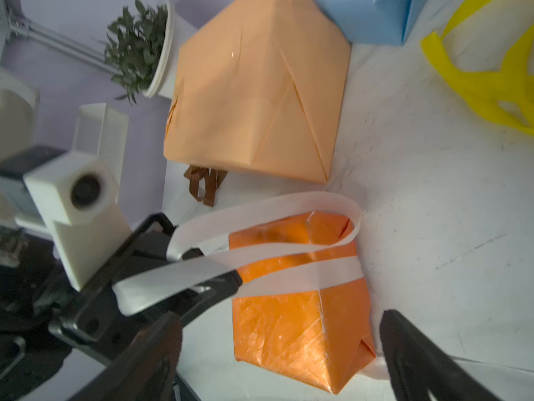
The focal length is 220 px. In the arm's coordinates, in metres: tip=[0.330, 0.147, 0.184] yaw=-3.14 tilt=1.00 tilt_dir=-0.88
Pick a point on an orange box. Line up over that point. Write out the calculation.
Orange box: pixel (262, 65)
Where the gripper would land: (405, 287)
Gap right in the image: about -0.053 m
Gap up in the image: about 0.174 m
Image right, in the arm's axes = (cos(yaw), sin(yaw)) = (cos(-3.14), sin(-3.14)) = (-1.000, -0.002)
Image up, in the arm's axes = (-sin(yaw), cos(yaw)) = (0.002, -1.000)
Move = gap right * image right + gap up * image up = -0.053 * (-1.000, -0.002) + 0.174 * (0.002, -1.000) = (0.053, -0.174) m
Goal = tip + move = (0.330, 0.147) + (0.053, -0.174) = (0.383, -0.027) m
Distance to move = sqrt(0.053^2 + (-0.174)^2) = 0.182 m
Lined up to begin with (within 0.02 m)? 0.182 >= 0.02, so no
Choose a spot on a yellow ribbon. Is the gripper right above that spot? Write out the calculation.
Yellow ribbon: pixel (509, 79)
Where the gripper would land: (405, 287)
Gap right in the image: about 0.095 m
Gap up in the image: about 0.151 m
Image right, in the arm's axes = (cos(yaw), sin(yaw)) = (cos(-3.14), sin(-3.14)) = (-1.000, -0.002)
Image up, in the arm's axes = (-sin(yaw), cos(yaw)) = (0.002, -1.000)
Move = gap right * image right + gap up * image up = 0.095 * (-1.000, -0.002) + 0.151 * (0.002, -1.000) = (-0.095, -0.151) m
Goal = tip + move = (0.330, 0.147) + (-0.095, -0.151) = (0.235, -0.004) m
Distance to move = sqrt((-0.095)^2 + (-0.151)^2) = 0.178 m
Lined up (within 0.02 m)? 0.178 >= 0.02, so no
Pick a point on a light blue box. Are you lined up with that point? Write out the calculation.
Light blue box: pixel (371, 21)
Where the gripper would land: (405, 287)
Gap right in the image: about 0.014 m (as if seen from straight overhead; perspective puts the point's pixel left of the landing spot)
Gap up in the image: about 0.233 m
Image right, in the arm's axes = (cos(yaw), sin(yaw)) = (cos(-3.14), sin(-3.14)) = (-1.000, -0.002)
Image up, in the arm's axes = (-sin(yaw), cos(yaw)) = (0.002, -1.000)
Move = gap right * image right + gap up * image up = 0.014 * (-1.000, -0.002) + 0.233 * (0.002, -1.000) = (-0.014, -0.233) m
Goal = tip + move = (0.330, 0.147) + (-0.014, -0.233) = (0.316, -0.086) m
Distance to move = sqrt((-0.014)^2 + (-0.233)^2) = 0.233 m
Lined up (within 0.02 m)? 0.233 >= 0.02, so no
